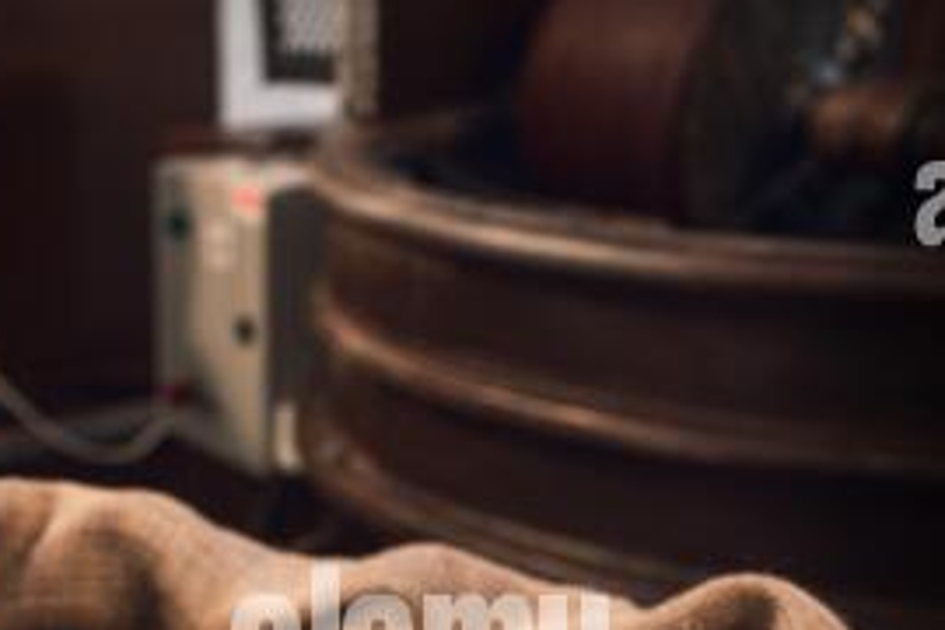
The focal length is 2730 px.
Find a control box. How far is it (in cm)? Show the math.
Location: (236, 302)
Endpoints: (232, 155), (243, 467)
Size in pixels = sqrt((243 - 232)**2 + (467 - 155)**2) = 312 px
Real size ~ 30.0 cm
Depth = focal length * real size / size in pixels = 2730 * 30.0 / 312 = 262.5 cm
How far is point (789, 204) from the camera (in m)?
2.352
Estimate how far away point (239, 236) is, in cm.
259.6
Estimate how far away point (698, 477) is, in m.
1.873
